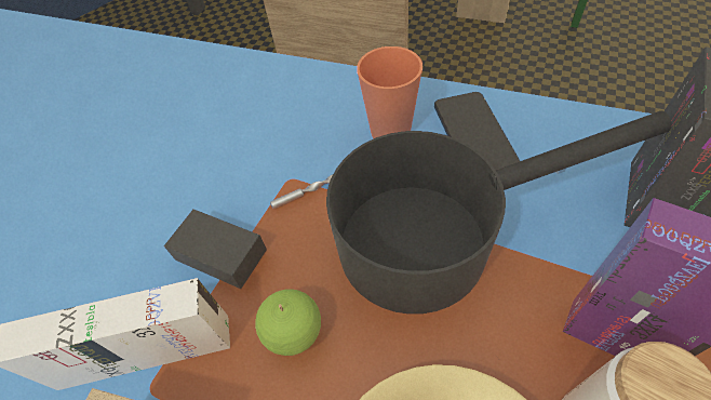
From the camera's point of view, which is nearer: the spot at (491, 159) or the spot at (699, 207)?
spot at (699, 207)

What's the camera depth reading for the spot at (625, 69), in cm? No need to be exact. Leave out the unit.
191

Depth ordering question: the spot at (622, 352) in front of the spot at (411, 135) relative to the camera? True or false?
true

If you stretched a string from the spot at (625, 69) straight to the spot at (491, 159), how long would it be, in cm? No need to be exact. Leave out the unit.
171

